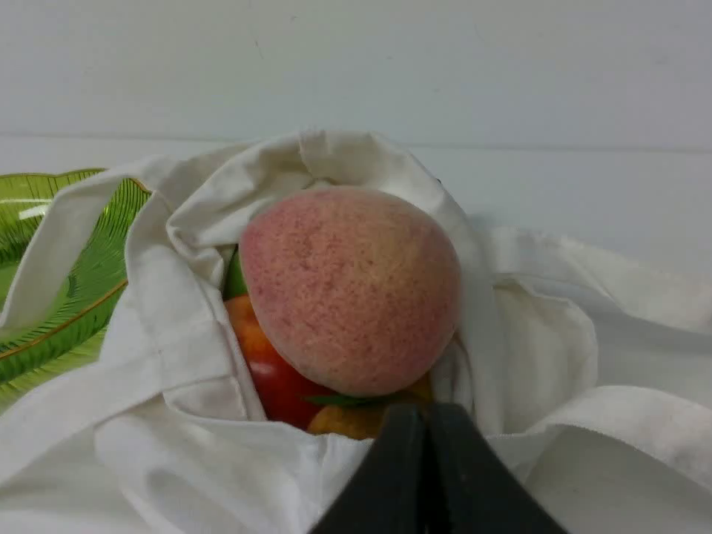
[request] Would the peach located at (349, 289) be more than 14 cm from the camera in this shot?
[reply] yes
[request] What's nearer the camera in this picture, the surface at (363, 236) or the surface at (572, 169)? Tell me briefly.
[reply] the surface at (363, 236)
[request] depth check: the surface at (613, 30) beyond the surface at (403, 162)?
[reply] yes
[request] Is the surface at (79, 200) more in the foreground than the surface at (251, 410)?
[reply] no
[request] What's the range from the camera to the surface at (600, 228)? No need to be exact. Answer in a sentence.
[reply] That's 48 cm.
